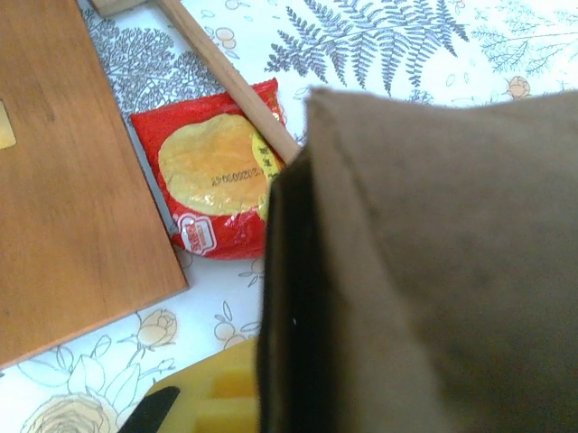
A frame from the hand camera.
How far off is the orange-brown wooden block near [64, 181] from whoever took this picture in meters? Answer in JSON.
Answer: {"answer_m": 0.162}
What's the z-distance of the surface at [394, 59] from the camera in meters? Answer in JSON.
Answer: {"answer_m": 0.240}
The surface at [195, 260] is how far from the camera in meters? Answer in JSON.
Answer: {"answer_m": 0.181}
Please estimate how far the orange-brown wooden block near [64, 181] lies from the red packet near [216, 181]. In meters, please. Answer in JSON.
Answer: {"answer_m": 0.070}
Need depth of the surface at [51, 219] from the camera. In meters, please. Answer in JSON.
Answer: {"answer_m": 0.156}
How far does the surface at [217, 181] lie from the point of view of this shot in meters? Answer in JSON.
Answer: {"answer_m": 0.168}
